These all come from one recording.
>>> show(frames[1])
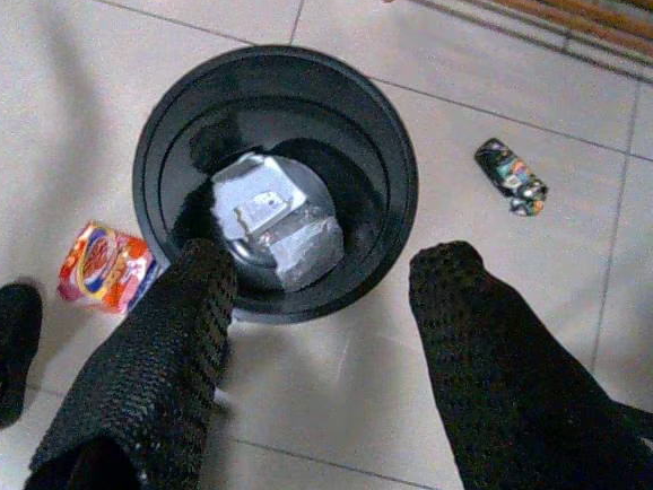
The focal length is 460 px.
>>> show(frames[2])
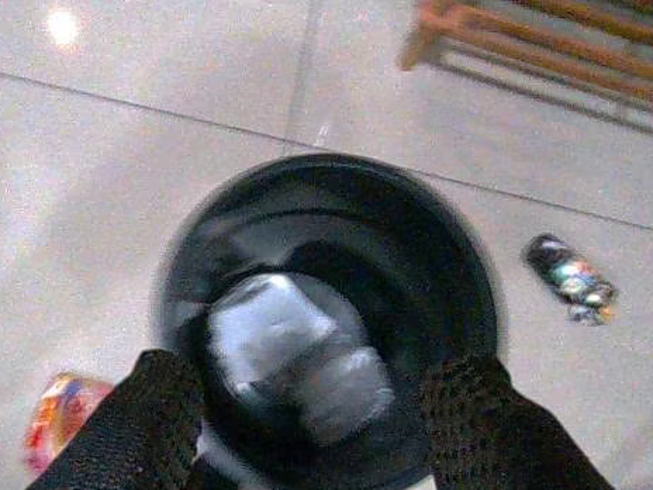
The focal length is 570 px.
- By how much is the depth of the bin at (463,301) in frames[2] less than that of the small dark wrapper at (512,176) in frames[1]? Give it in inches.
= 9.0
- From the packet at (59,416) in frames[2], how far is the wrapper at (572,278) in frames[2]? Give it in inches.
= 23.7
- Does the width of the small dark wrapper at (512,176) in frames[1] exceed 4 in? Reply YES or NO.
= NO
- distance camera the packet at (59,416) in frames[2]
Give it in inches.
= 23.1
